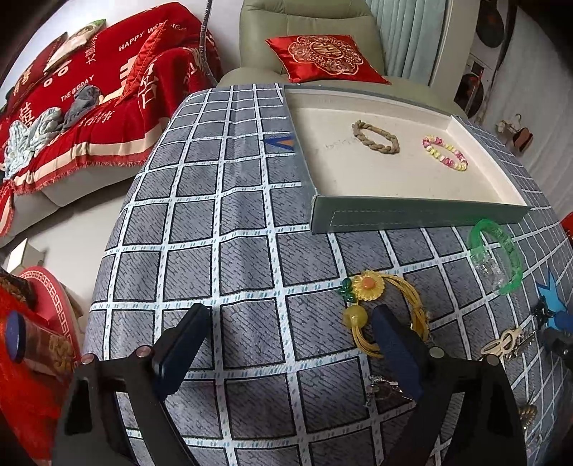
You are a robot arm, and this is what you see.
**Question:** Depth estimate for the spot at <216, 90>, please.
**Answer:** The spot at <216, 90> lies at roughly 0.299 meters from the camera.

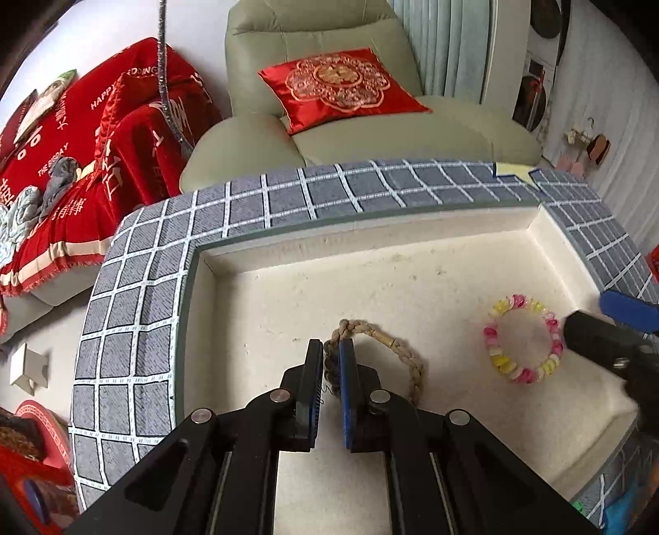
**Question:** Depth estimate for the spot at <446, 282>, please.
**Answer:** The spot at <446, 282> lies at roughly 0.161 meters from the camera.

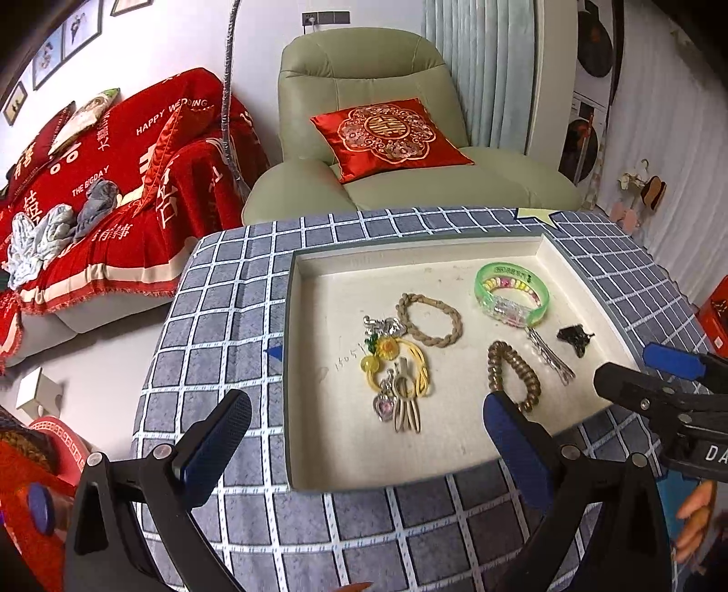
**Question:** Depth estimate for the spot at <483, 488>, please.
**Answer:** The spot at <483, 488> lies at roughly 0.145 meters from the camera.

